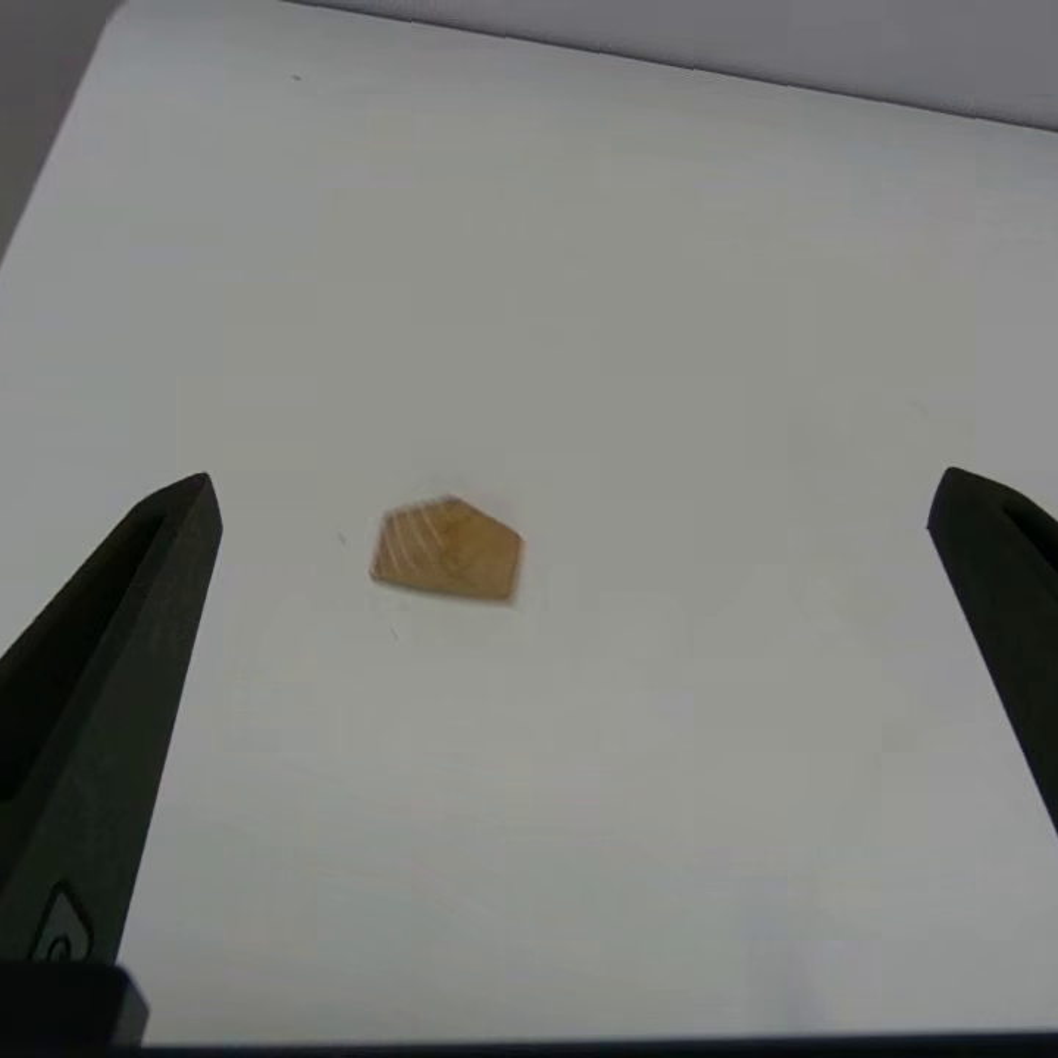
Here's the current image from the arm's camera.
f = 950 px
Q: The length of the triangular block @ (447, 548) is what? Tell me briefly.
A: Tip to tip, the triangular block @ (447, 548) measures about 4.9 cm.
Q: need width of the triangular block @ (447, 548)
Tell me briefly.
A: The width of the triangular block @ (447, 548) is 3.3 cm.
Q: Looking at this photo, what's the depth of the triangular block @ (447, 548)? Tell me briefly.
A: The triangular block @ (447, 548) is at a depth of 30.0 cm.
